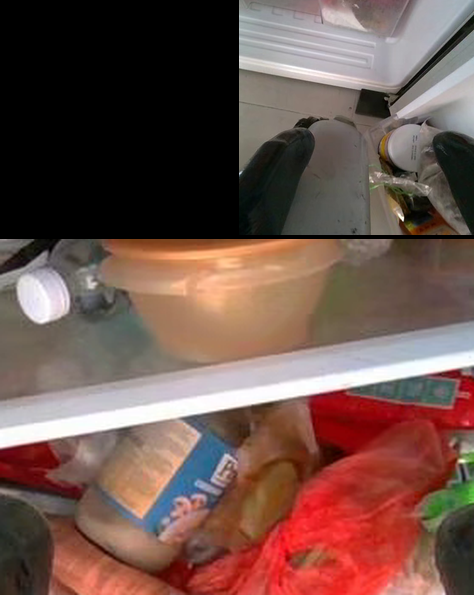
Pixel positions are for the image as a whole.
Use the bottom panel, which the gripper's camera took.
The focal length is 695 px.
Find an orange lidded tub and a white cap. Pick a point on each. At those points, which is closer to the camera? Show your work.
Orange lidded tub: pixel (221, 260), depth ≈ 30.9 cm
White cap: pixel (53, 292), depth ≈ 38.0 cm
Depths: 30.9 < 38.0
Answer: orange lidded tub
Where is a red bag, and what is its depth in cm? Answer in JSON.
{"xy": [333, 547], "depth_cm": 44.7}
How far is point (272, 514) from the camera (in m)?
0.465
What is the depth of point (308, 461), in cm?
46.1
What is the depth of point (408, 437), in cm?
43.1
